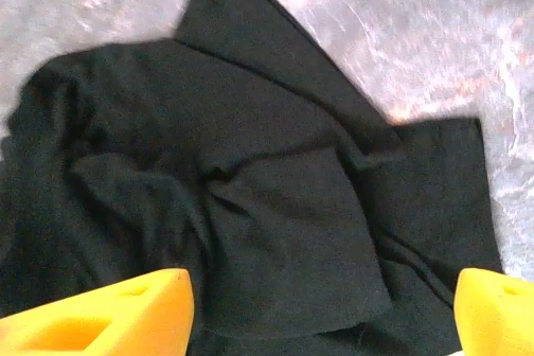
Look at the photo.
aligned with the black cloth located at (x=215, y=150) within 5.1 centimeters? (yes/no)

No

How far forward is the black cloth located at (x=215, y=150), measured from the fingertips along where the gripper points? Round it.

17 centimeters

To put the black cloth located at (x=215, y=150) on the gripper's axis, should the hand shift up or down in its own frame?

Down

